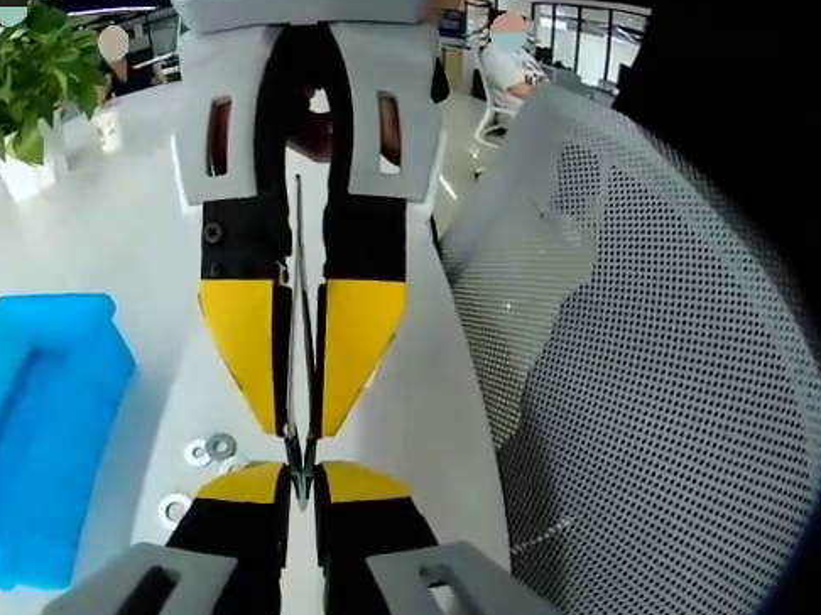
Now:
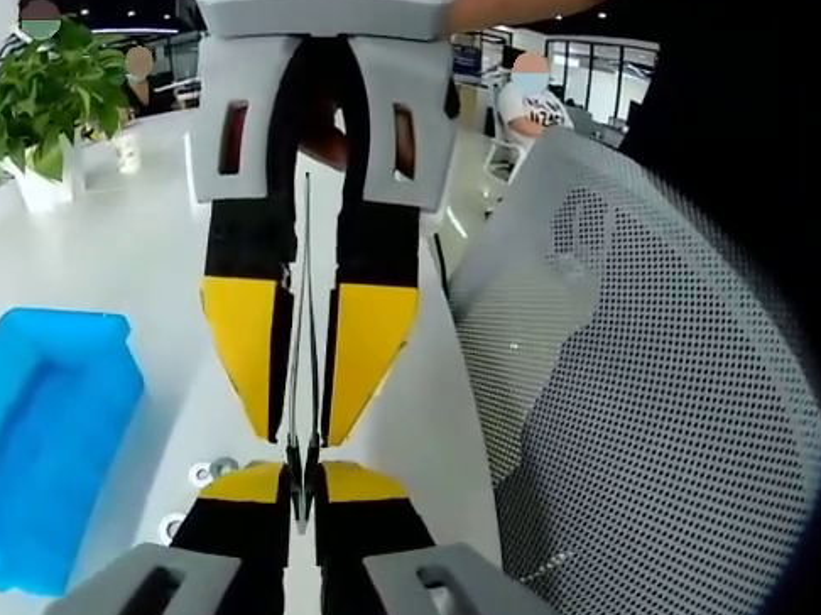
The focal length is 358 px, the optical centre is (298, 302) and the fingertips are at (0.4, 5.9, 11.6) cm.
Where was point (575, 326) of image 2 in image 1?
[572, 286]
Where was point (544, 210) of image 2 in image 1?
[537, 169]
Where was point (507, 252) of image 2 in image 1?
[500, 212]
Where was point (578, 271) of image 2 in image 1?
[574, 229]
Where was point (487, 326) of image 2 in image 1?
[482, 287]
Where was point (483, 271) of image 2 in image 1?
[477, 232]
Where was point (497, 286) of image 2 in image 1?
[491, 246]
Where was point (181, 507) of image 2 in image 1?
[179, 488]
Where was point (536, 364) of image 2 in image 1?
[533, 324]
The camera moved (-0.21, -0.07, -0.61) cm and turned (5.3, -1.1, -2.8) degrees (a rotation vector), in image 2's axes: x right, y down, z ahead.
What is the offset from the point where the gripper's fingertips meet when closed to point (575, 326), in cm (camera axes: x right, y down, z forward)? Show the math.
In image 1: (572, 286)
Lens distortion: too large to triangulate
Estimated depth ≈ 16.9 cm
Right of the camera ≈ 16.8 cm
Down from the camera ≈ 1.5 cm
Offset = (right, down, depth) − fingertips = (16.8, 1.5, 16.9) − (0.4, 5.9, 11.6) = (16.4, -4.4, 5.3) cm
Between the fingers? no
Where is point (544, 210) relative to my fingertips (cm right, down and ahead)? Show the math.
In image 1: (537, 169)
Lens distortion: too large to triangulate
Estimated depth ≈ 20.1 cm
Right of the camera ≈ 17.2 cm
Down from the camera ≈ -6.5 cm
Offset = (right, down, depth) − fingertips = (17.2, -6.5, 20.1) − (0.4, 5.9, 11.6) = (16.8, -12.4, 8.5) cm
Between the fingers? no
